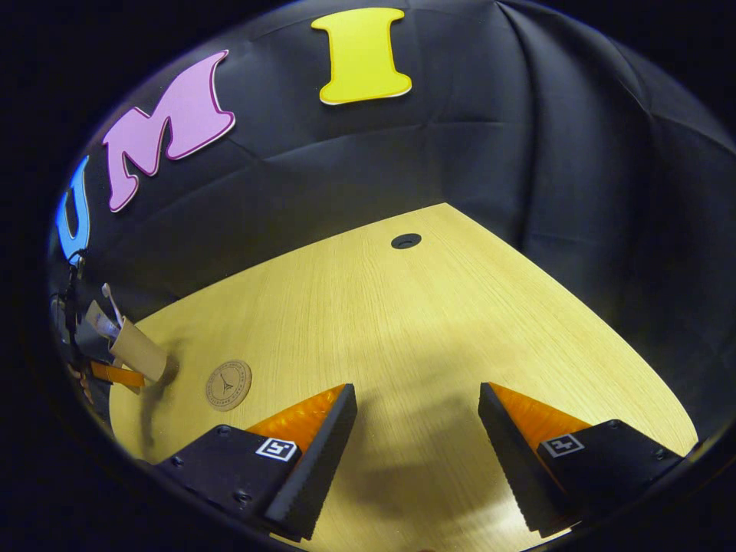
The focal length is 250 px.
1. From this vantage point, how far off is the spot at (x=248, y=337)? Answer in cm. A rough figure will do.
31 centimeters
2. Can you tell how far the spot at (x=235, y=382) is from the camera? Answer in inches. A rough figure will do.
9 inches
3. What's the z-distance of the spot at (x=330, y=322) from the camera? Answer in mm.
287 millimeters
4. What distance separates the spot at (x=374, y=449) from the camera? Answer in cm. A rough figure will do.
15 centimeters
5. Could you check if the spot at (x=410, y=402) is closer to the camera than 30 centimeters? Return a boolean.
true
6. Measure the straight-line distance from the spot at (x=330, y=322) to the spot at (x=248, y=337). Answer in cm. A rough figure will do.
13 centimeters
